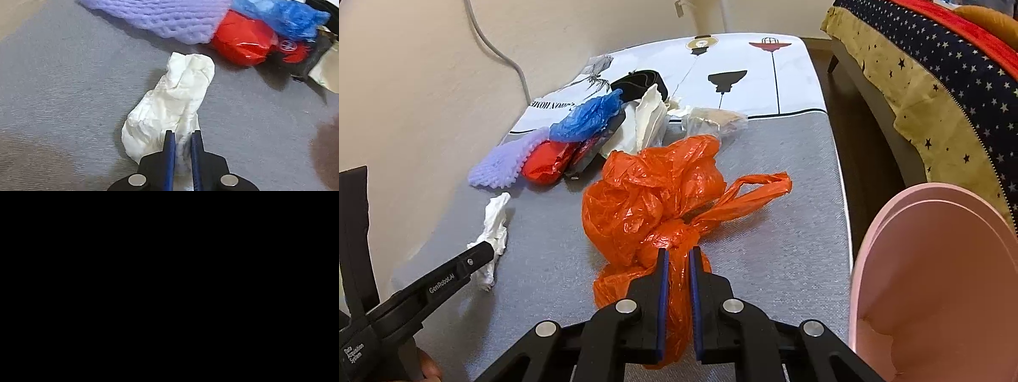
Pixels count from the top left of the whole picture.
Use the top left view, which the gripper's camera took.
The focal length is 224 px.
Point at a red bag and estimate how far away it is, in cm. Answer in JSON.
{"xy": [241, 40], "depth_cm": 18.3}
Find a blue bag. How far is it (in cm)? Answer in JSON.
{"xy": [285, 13], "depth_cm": 19.6}
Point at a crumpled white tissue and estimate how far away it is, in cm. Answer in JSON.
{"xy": [171, 102], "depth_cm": 13.6}
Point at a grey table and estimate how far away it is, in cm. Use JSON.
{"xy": [39, 120], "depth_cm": 12.8}
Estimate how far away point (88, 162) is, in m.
0.121
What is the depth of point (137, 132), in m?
0.128
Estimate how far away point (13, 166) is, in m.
0.103
